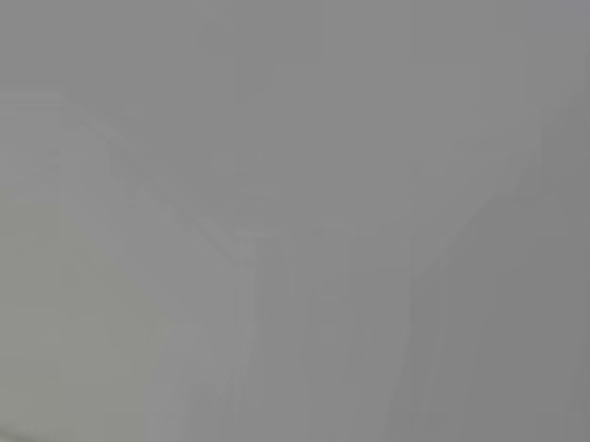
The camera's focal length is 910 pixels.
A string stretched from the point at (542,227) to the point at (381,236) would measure 8.4 cm.
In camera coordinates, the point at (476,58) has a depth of 48.1 cm.
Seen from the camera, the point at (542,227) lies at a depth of 48.2 cm.
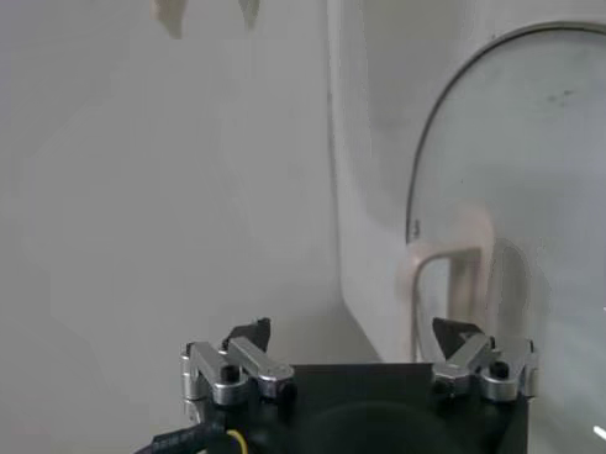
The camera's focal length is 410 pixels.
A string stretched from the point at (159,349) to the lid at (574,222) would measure 64.0 cm.
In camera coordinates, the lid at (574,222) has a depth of 19.0 cm.
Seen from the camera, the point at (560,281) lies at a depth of 20.3 cm.
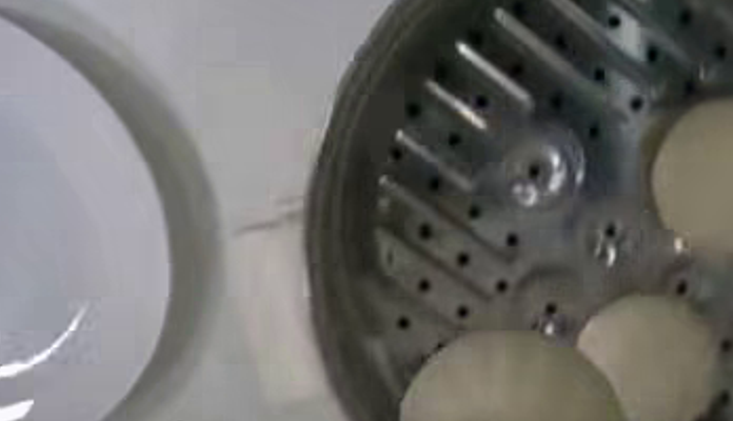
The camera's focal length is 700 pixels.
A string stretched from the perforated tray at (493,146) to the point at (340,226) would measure 8.7 cm.
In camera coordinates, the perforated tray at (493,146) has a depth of 35.1 cm.
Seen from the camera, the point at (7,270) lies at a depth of 52.4 cm.
